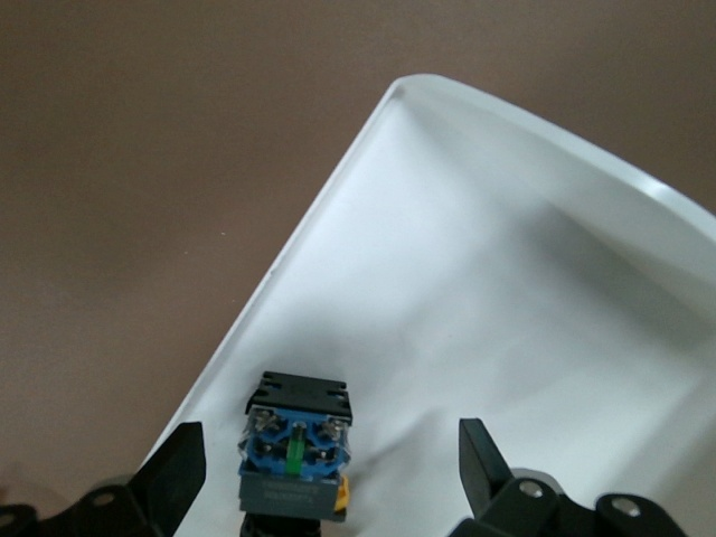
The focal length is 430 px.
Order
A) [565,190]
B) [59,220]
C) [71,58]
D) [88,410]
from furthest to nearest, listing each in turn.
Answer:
[88,410] → [59,220] → [71,58] → [565,190]

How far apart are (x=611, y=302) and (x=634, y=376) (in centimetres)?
3.3

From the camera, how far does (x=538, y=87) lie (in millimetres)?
357

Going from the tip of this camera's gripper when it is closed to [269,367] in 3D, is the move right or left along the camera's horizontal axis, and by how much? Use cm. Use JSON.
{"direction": "left", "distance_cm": 2.2}

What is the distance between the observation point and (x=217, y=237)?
36.2 cm

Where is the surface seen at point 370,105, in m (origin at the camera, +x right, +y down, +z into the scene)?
(0.008, -0.134, 0.351)

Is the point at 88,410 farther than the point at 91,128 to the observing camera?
Yes

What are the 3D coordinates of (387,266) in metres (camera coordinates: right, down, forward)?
(0.010, -0.001, 0.156)

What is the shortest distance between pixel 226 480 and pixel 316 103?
284 mm

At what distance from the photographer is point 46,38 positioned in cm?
32.5

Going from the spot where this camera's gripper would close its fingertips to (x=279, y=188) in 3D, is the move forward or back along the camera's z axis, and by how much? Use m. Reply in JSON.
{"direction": "forward", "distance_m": 0.194}

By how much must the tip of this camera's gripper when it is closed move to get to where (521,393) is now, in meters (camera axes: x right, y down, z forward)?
(0.074, -0.011, 0.006)

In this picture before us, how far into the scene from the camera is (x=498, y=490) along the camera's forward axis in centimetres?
11.2

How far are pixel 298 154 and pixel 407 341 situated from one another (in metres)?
0.24

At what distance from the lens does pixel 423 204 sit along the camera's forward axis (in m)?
0.15

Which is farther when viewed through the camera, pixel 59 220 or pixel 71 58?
pixel 59 220

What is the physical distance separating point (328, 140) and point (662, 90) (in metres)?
0.29

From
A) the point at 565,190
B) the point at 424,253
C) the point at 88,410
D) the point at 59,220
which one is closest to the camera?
the point at 565,190

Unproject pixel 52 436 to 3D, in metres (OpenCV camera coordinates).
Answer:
(-0.279, 0.151, 0.387)

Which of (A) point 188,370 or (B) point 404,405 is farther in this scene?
(A) point 188,370

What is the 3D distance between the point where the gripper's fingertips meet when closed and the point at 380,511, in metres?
0.04

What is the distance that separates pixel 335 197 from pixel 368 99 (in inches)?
9.11

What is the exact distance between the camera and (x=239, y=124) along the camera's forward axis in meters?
0.35

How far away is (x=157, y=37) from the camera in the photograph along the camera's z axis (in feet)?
1.08

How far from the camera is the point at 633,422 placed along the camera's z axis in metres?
0.17

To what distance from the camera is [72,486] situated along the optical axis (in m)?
0.40

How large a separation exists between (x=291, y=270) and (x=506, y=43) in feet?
1.00
